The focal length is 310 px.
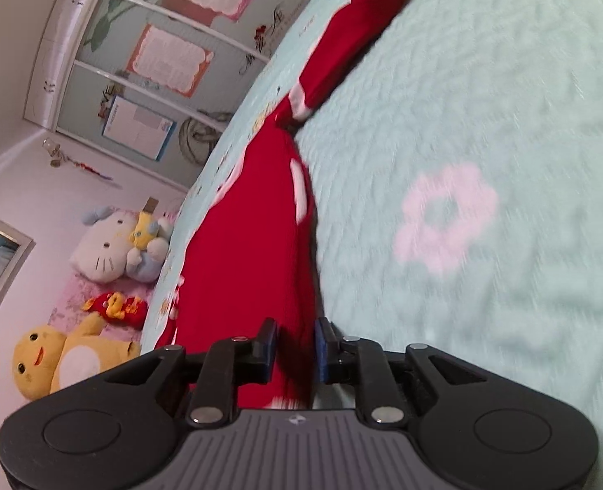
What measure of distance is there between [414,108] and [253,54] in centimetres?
228.1

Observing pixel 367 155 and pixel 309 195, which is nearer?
pixel 367 155

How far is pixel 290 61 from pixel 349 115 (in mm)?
572

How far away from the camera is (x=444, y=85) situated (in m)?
0.148

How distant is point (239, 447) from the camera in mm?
49

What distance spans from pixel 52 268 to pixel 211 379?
2.043 metres

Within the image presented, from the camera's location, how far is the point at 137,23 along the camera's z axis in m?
1.638

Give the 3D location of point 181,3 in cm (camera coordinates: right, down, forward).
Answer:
(-87.0, -177.8, 159.5)

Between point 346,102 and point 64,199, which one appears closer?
point 346,102

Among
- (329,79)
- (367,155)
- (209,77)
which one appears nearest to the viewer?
(367,155)

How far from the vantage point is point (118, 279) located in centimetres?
149.2

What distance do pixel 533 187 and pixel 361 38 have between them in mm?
269

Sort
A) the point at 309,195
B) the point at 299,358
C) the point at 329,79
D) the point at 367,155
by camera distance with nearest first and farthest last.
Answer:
1. the point at 299,358
2. the point at 367,155
3. the point at 309,195
4. the point at 329,79

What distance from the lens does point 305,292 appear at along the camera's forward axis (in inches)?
7.24

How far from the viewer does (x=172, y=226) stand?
1.601 meters

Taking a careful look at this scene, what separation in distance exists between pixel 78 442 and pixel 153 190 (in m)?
2.789

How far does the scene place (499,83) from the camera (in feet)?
0.360

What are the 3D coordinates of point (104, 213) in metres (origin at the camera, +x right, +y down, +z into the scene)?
(-1.154, -0.195, 1.522)

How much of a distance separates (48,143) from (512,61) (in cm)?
283.2

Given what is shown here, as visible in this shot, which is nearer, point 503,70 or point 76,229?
point 503,70

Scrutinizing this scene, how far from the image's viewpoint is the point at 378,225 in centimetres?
15.9

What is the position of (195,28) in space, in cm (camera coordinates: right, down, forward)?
(-78.0, -161.9, 175.9)

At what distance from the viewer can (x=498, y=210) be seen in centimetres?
9.4
